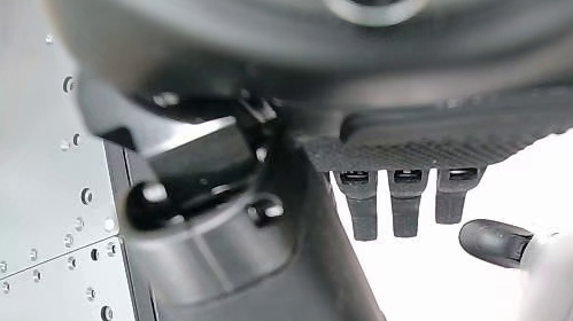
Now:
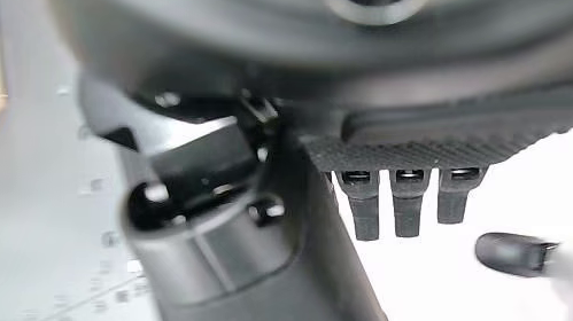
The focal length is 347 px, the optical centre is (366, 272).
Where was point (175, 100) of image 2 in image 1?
on the gripper
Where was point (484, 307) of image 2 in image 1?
[462, 296]
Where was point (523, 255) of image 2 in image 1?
[506, 244]
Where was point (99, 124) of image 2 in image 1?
on the gripper
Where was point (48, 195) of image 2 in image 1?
[27, 148]
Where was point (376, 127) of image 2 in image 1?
on the gripper
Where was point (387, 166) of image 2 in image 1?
on the gripper
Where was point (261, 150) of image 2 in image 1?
on the gripper
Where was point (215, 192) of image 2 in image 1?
on the gripper
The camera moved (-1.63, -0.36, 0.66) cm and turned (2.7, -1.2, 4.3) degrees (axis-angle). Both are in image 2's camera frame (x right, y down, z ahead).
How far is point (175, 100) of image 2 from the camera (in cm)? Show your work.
Same point in image 1: it moves with the camera, so can't triangulate
Depth ~ 5.1 cm
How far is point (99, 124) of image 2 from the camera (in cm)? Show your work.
Same point in image 1: it moves with the camera, so can't triangulate
Depth ~ 5.3 cm
